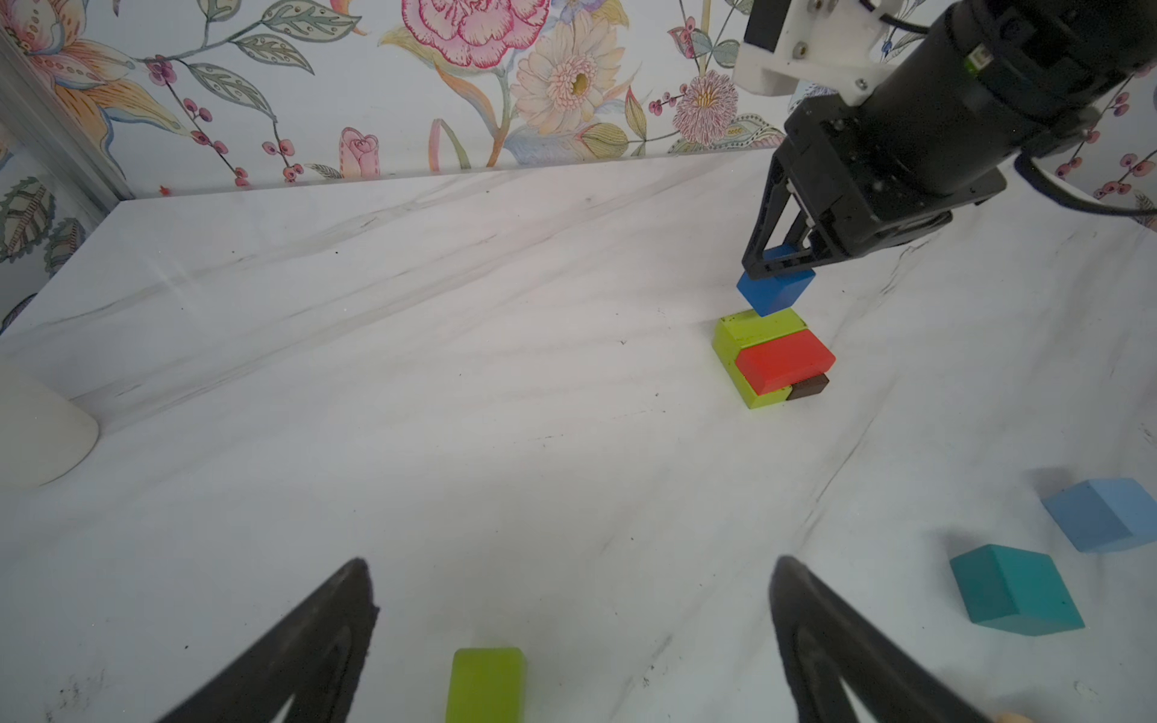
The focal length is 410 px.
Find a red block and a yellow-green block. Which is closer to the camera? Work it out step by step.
Red block: pixel (793, 357), depth ≈ 28.7 cm
Yellow-green block: pixel (488, 676), depth ≈ 17.4 cm
Compare the depths: 17.4 < 28.7
Closer to the camera: yellow-green block
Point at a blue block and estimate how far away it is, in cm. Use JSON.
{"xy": [769, 294], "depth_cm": 27.3}
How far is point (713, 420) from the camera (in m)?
0.289
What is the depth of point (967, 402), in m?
0.302
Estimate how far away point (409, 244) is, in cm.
40.6
